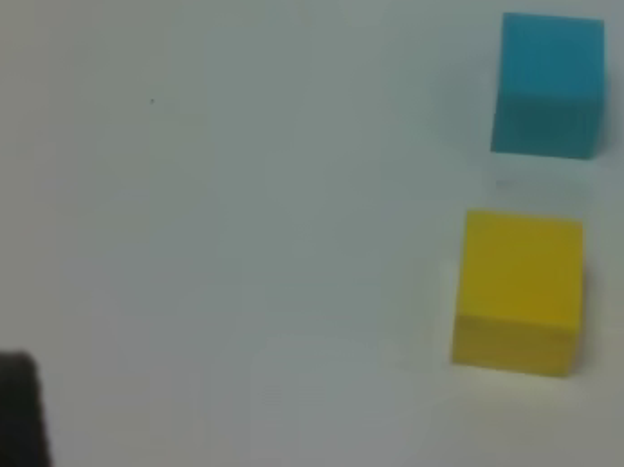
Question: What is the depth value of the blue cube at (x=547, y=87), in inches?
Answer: 15.9

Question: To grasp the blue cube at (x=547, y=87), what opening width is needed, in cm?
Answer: 3.9

